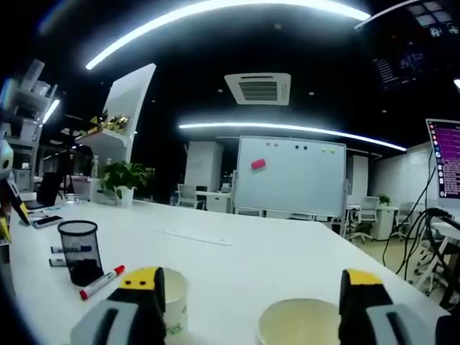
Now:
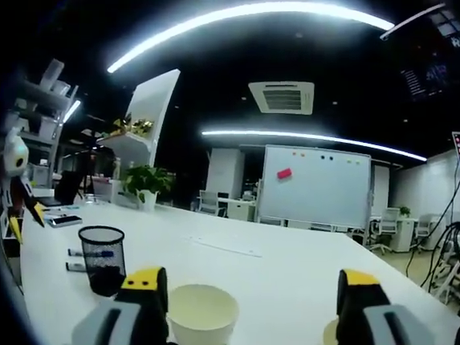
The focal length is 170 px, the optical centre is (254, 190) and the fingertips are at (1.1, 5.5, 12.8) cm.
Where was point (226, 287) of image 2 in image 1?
[199, 276]
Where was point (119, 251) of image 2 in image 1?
[94, 243]
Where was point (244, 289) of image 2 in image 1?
[219, 278]
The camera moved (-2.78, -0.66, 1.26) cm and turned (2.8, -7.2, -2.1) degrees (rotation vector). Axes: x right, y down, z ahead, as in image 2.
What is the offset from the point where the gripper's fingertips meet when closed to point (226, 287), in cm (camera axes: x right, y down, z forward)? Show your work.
Same point in image 1: (199, 276)
Lens distortion: too large to triangulate
Estimated depth ≈ 29.2 cm
Right of the camera ≈ -5.4 cm
Down from the camera ≈ 19.2 cm
From the fingertips = (right, down, depth) − fingertips = (-5.4, 19.2, 29.2) − (1.1, 5.5, 12.8) = (-6.5, 13.7, 16.4) cm
If I closed now, would that point be between the fingertips? no
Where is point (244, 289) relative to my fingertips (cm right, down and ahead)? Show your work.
Same point in image 1: (219, 278)
Lens distortion: too large to triangulate
Estimated depth ≈ 29.5 cm
Right of the camera ≈ -1.9 cm
Down from the camera ≈ 19.6 cm
From the fingertips = (right, down, depth) − fingertips = (-1.9, 19.6, 29.5) − (1.1, 5.5, 12.8) = (-3.0, 14.1, 16.7) cm
If I closed now, would that point be between the fingertips? no
